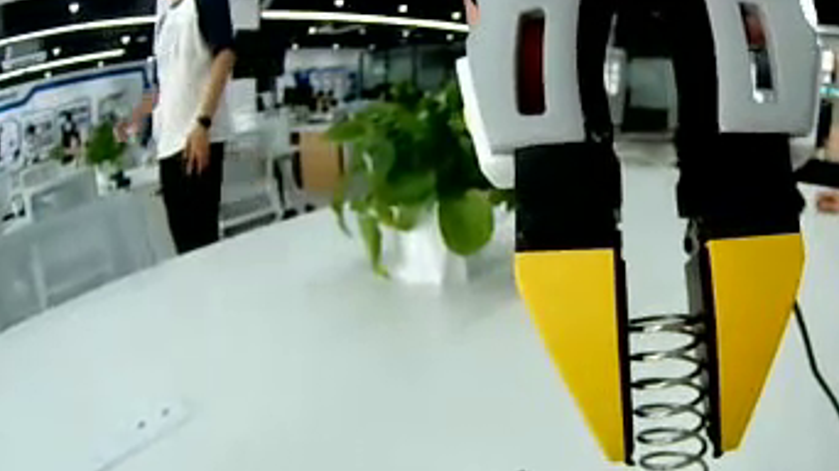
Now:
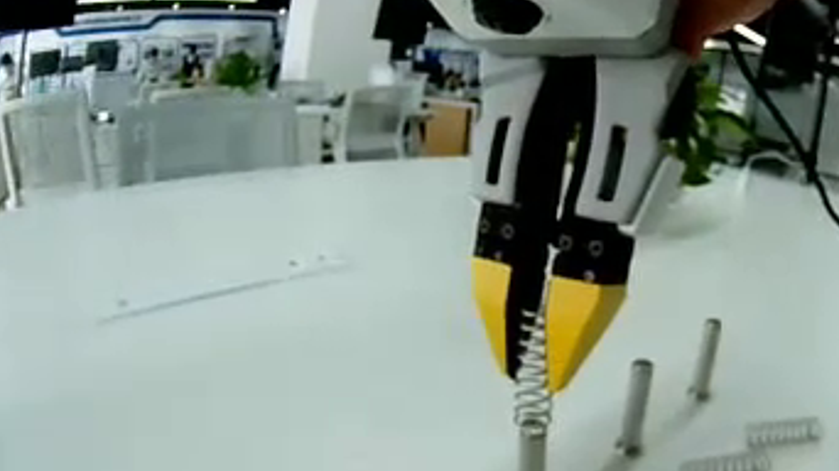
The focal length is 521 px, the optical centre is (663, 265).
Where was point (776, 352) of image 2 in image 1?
hidden
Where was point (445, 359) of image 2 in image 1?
out of view
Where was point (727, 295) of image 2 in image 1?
hidden
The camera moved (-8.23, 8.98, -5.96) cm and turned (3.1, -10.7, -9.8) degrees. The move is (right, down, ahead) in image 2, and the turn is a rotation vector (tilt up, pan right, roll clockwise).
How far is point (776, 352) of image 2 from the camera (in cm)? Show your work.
In image 1: hidden, so can't triangulate
Depth by eye ≈ 45.2 cm
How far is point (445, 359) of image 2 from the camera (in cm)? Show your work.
In image 1: out of view, so can't triangulate
Depth by eye ≈ 34.1 cm
